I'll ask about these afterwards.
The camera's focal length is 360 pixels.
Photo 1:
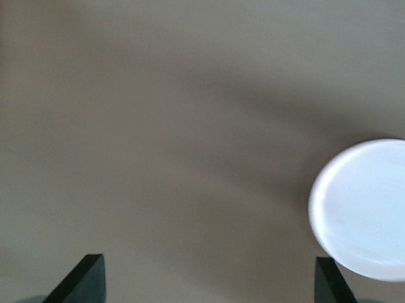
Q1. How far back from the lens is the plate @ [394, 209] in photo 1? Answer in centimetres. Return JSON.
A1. {"estimate_cm": 42.5}

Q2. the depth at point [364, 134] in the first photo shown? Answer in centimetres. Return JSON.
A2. {"estimate_cm": 41.4}

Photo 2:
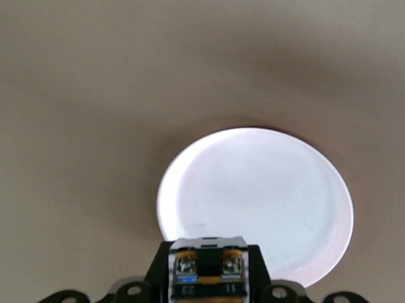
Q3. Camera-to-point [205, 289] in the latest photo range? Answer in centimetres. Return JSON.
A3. {"estimate_cm": 12.4}

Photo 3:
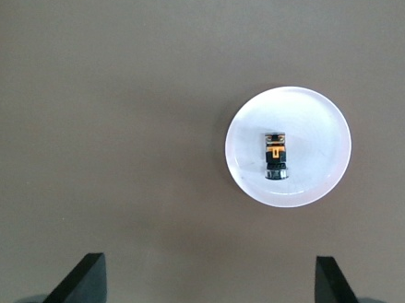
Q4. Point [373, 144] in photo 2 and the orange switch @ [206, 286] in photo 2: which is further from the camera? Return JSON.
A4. {"estimate": "point [373, 144] in photo 2"}

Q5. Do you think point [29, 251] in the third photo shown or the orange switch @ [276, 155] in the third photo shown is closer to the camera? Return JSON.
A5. {"estimate": "orange switch @ [276, 155] in the third photo shown"}

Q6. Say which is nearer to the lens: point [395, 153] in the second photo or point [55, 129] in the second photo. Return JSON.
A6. {"estimate": "point [395, 153] in the second photo"}

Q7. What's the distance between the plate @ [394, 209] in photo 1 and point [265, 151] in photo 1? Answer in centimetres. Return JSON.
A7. {"estimate_cm": 17.6}

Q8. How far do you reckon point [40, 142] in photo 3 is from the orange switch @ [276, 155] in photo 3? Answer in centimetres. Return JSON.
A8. {"estimate_cm": 35.9}

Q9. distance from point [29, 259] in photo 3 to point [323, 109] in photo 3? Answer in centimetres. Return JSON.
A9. {"estimate_cm": 53.5}

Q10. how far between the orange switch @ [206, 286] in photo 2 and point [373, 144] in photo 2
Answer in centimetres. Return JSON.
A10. {"estimate_cm": 23.6}

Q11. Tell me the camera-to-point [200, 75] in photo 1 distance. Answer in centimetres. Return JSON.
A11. {"estimate_cm": 45.3}

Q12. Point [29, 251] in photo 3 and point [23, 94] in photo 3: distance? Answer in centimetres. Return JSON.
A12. {"estimate_cm": 26.0}

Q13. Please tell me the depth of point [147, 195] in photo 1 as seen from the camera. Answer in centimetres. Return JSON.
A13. {"estimate_cm": 52.5}

